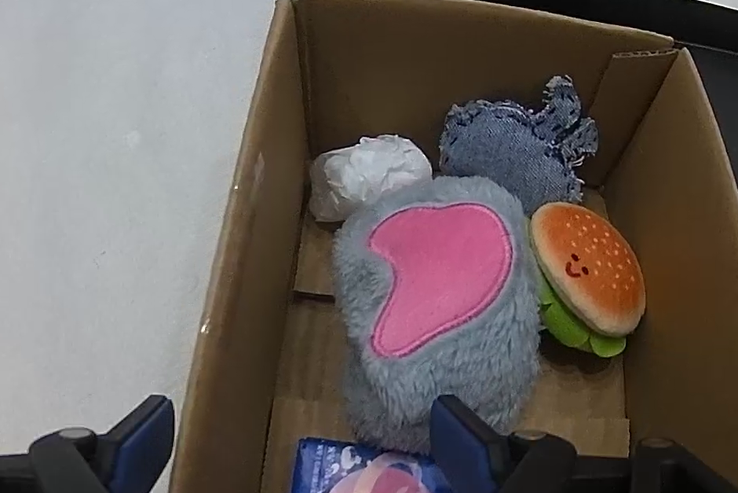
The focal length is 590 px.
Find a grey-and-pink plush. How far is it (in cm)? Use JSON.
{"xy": [436, 292], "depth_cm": 15.6}
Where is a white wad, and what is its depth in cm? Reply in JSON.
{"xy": [365, 171], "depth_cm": 21.1}
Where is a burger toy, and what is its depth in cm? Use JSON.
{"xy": [589, 277], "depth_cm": 18.2}
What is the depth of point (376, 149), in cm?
21.5
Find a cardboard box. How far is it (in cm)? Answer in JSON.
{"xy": [695, 214], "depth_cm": 15.9}
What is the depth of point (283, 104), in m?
0.186
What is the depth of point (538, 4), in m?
0.294
